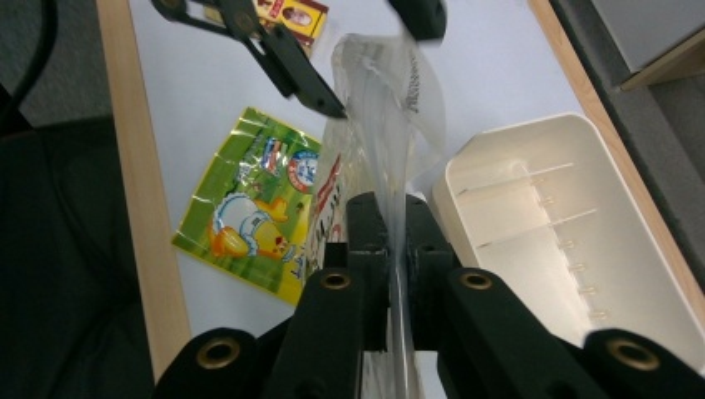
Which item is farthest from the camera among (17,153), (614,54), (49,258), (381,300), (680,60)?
(614,54)

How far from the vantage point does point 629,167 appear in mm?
469

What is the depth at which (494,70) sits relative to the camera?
449mm

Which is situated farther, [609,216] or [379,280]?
[609,216]

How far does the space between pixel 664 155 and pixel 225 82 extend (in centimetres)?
157.0

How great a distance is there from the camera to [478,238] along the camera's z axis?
1.215ft

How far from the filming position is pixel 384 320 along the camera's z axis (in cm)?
8.0

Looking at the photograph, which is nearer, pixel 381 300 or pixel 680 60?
pixel 381 300

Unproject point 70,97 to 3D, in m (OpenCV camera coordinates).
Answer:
(-0.760, -0.277, 0.970)

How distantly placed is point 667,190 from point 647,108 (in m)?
0.329

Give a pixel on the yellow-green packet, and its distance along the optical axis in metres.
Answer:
(250, 213), 0.312 metres

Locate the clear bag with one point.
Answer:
(391,107)

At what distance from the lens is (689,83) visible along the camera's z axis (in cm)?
144.0

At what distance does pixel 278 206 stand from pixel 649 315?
0.344m

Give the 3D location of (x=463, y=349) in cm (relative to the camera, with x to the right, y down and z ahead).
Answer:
(2.0, 2.7, 6.4)

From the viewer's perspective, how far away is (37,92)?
964 mm

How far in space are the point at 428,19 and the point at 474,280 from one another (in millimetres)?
107

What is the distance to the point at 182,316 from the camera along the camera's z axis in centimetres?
30.0

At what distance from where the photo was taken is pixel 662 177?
1.269 m
